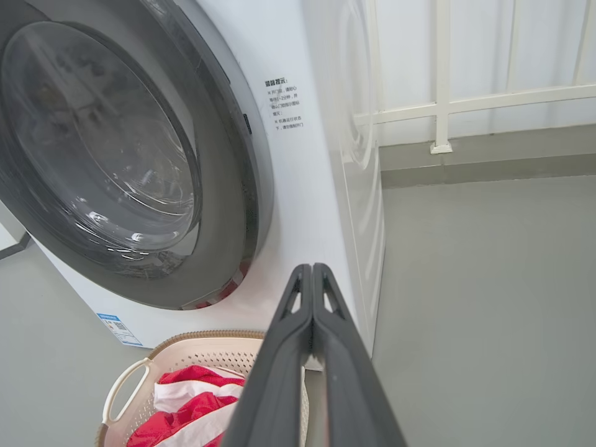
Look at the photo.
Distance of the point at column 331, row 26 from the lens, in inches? It's roughly 13.0 inches from the lens.
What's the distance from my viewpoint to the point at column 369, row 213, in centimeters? It's 57.0 centimeters away.
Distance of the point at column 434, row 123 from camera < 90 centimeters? no
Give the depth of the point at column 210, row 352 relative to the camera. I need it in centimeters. That's 56.3 centimeters.
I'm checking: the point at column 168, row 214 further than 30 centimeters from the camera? yes
